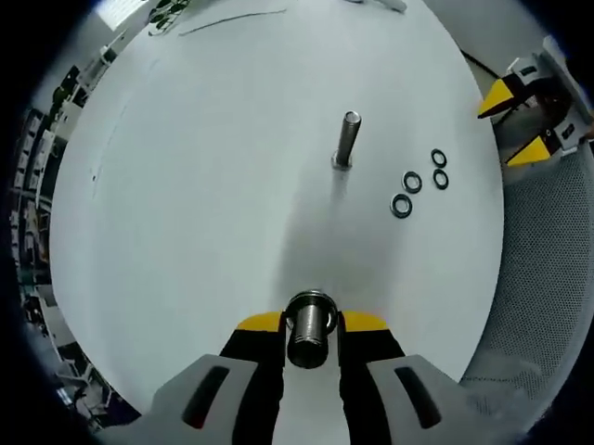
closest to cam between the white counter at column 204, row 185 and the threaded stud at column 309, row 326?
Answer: the threaded stud
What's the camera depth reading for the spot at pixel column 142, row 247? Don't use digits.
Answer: six inches
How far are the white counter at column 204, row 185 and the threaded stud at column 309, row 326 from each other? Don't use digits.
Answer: six inches
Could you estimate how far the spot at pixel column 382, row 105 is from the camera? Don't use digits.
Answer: six inches
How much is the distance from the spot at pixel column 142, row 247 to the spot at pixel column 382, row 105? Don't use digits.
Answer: eleven inches
